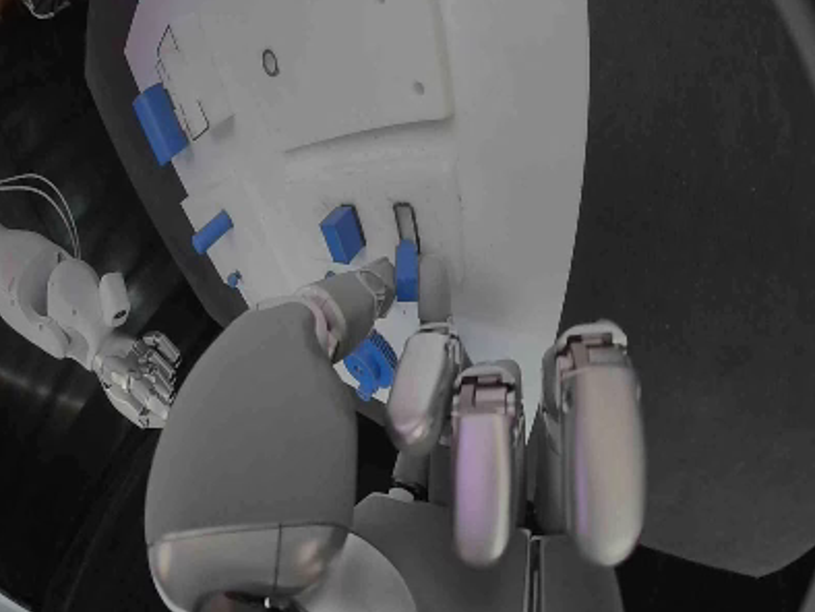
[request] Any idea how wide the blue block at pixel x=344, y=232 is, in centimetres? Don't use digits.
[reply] two centimetres
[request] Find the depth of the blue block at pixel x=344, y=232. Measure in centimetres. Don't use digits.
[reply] fourteen centimetres
